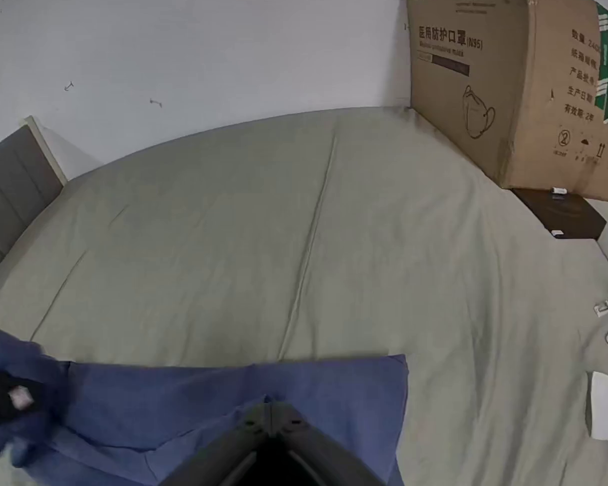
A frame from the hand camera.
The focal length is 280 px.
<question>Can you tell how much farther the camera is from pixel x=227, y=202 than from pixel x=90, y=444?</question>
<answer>34.2 cm</answer>
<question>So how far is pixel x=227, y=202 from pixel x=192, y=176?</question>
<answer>19.9 cm</answer>
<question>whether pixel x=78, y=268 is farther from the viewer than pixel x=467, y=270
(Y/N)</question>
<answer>Y</answer>
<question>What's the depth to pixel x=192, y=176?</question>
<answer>66.6 cm</answer>
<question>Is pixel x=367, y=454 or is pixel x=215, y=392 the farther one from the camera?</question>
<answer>pixel x=215, y=392</answer>
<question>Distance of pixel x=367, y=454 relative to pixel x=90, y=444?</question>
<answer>30.0 cm</answer>
